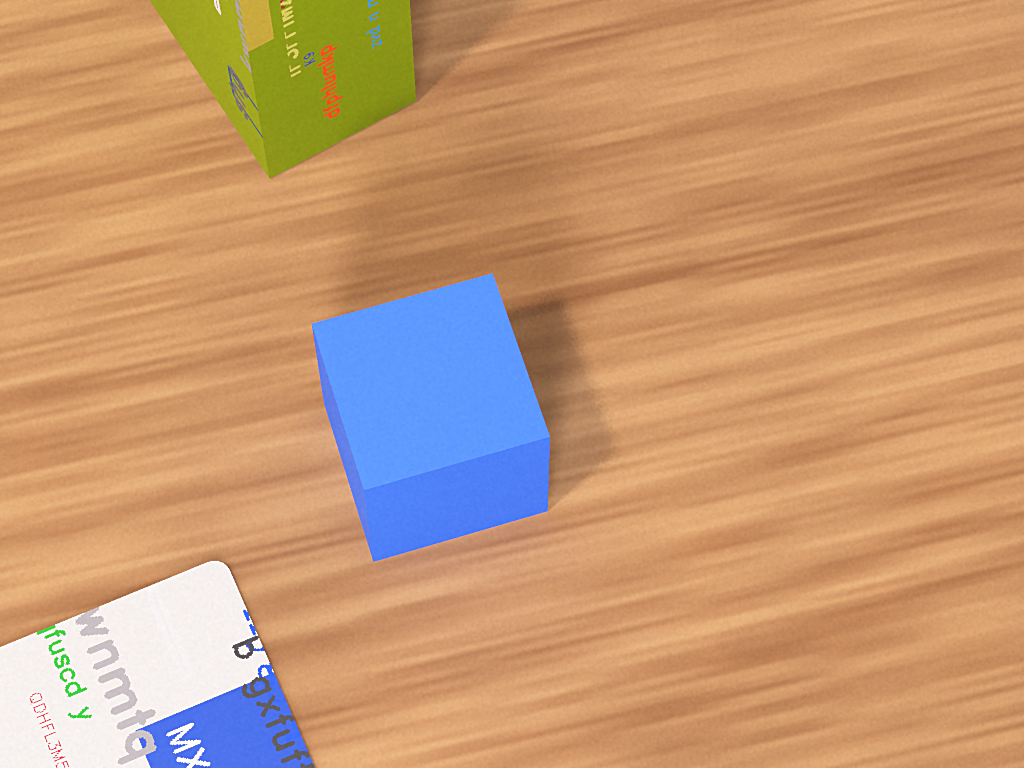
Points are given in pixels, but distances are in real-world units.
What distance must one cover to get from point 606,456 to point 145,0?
0.143m

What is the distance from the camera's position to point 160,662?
0.488 meters

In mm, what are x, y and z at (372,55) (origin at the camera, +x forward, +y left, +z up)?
(516, 28, 65)

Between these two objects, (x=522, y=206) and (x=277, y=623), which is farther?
(x=522, y=206)

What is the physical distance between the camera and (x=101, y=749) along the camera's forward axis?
0.481 m

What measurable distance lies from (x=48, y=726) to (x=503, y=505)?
0.308 ft

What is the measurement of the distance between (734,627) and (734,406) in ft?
0.151

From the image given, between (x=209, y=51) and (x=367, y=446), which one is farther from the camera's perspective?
(x=209, y=51)

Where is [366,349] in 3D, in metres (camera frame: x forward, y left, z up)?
(0.478, 0.027, 0.006)

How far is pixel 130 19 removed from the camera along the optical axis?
55.0 centimetres

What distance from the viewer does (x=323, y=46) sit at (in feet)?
1.651

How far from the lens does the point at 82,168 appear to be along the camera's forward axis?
53.5 cm

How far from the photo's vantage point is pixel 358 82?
0.522m

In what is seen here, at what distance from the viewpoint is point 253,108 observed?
512 millimetres

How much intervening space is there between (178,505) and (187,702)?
0.132ft

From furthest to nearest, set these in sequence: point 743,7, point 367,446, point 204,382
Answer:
point 743,7 > point 204,382 > point 367,446

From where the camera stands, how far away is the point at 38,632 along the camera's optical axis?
0.491 m

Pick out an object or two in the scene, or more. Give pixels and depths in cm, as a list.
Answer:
- cube (433, 416): 47.2 cm
